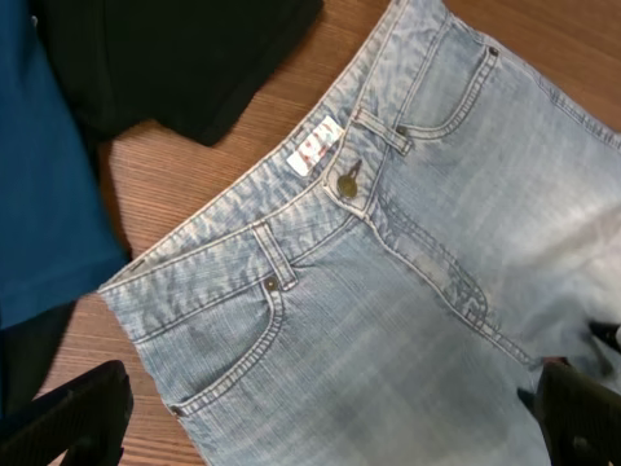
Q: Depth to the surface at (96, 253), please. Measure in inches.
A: 10.7 in
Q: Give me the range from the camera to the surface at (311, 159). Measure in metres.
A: 0.317 m
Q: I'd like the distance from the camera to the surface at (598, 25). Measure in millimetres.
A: 385 mm
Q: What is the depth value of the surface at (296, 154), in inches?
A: 12.4 in
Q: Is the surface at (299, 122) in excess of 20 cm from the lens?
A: yes
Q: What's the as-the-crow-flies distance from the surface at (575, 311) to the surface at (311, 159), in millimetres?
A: 273 mm
